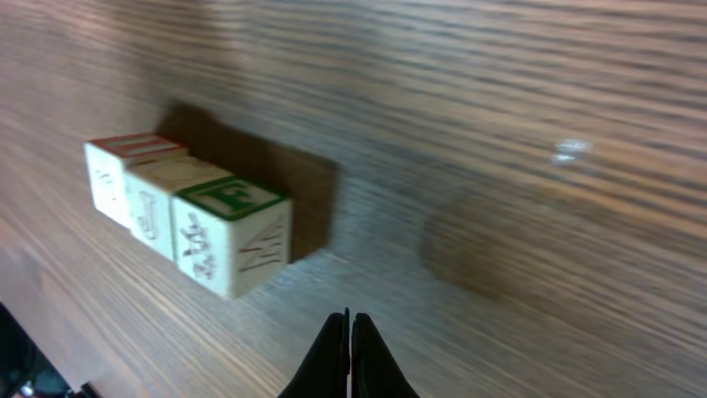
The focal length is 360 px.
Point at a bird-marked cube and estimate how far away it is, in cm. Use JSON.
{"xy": [232, 215], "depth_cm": 11.4}
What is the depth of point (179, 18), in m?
0.141
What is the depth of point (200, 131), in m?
0.152
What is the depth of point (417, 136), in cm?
10.0
